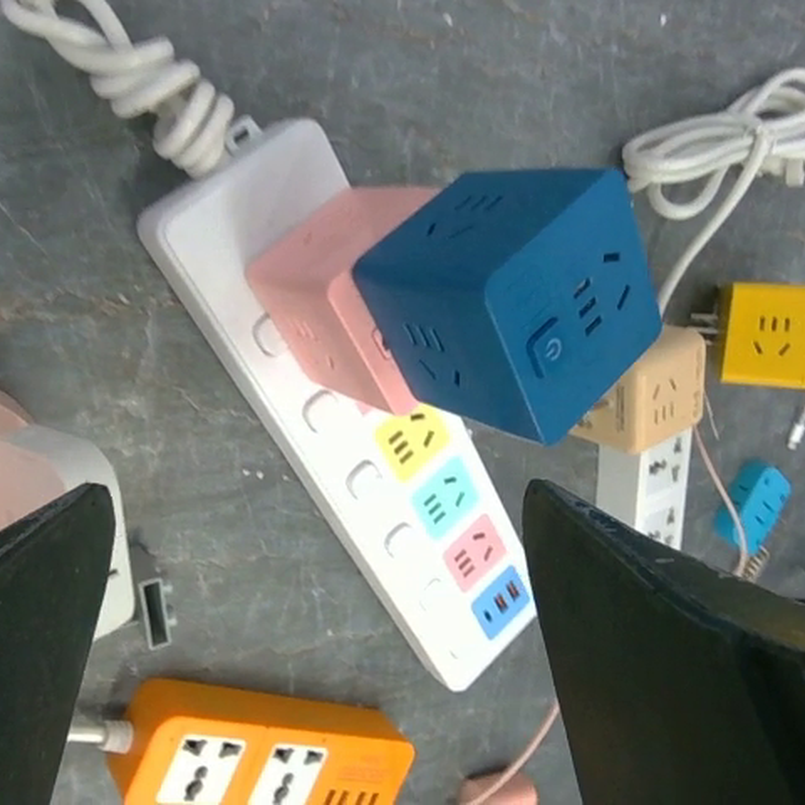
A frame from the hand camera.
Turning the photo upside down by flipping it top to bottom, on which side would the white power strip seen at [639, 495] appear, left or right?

right

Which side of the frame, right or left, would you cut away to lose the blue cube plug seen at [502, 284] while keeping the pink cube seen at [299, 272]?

right

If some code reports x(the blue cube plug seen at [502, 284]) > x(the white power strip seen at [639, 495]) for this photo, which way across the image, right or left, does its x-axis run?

left

